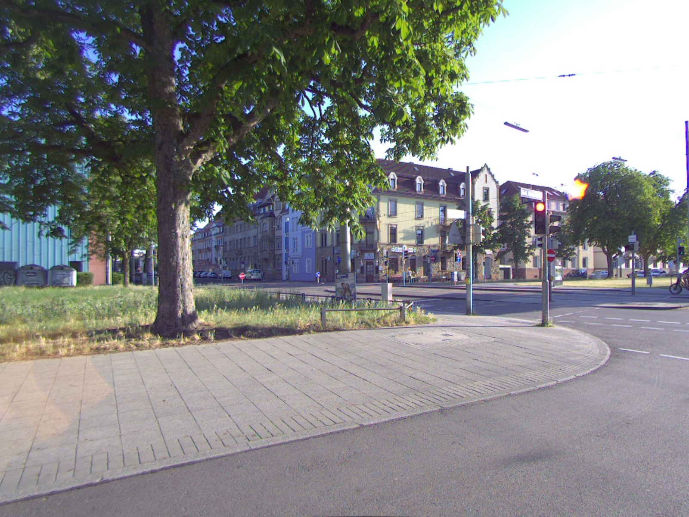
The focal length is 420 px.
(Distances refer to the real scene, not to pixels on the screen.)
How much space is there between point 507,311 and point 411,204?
148 feet

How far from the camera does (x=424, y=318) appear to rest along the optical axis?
10.5m

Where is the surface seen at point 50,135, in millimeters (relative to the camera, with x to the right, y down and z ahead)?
(-7690, -3111, 11597)

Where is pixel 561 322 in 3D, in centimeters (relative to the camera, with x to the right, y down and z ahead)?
(592, 166, 1125)

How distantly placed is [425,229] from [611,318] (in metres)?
48.3

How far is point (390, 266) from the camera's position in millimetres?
56715

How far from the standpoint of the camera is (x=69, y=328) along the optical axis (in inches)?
299

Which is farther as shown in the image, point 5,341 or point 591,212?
point 591,212

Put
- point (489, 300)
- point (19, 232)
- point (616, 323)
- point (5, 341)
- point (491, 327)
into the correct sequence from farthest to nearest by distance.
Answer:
point (19, 232) → point (489, 300) → point (616, 323) → point (491, 327) → point (5, 341)

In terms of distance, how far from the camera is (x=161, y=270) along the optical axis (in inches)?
308

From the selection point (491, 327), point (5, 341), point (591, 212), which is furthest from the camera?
point (591, 212)

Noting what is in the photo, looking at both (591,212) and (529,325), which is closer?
(529,325)

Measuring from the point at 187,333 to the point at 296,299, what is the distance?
637 centimetres

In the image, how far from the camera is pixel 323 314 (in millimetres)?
10293

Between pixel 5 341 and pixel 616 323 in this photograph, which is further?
pixel 616 323

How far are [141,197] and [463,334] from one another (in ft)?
32.5

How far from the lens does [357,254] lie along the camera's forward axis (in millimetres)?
56357

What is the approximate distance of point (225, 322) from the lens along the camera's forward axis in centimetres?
833

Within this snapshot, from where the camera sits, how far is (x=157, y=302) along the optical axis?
7.83 metres

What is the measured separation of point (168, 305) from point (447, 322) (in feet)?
19.3

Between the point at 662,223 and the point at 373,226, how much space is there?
42.6 meters

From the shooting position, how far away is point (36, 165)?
38.2 feet

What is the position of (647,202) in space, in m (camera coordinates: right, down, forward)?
(39.53, -6.98, 53.16)
